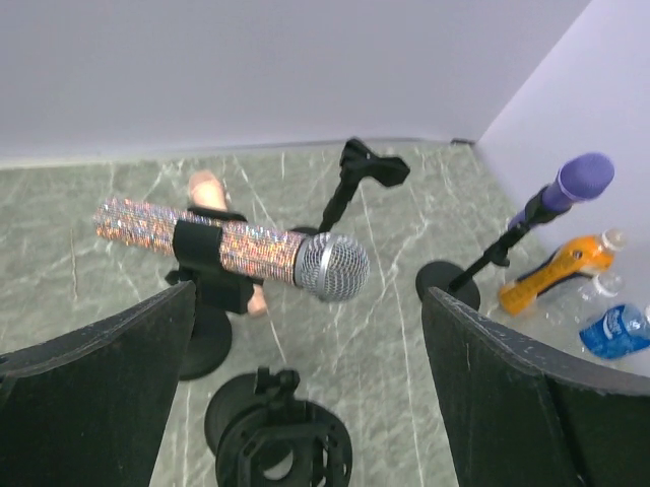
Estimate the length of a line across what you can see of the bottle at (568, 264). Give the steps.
Real size ≈ 20.9 cm
Endpoints: (499, 299), (624, 237)
Size in the image = √((624 − 499)² + (299 − 237)²) = 140 px
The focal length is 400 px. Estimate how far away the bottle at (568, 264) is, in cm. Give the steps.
Distance = focal length × real size ÷ size in the image = 400 × 20.9 ÷ 140 = 59.7 cm
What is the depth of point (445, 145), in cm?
91.1
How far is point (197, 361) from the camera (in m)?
0.47
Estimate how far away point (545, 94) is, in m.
0.80
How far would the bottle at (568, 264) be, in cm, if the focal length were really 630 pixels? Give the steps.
Distance = focal length × real size ÷ size in the image = 630 × 20.9 ÷ 140 = 94.0 cm
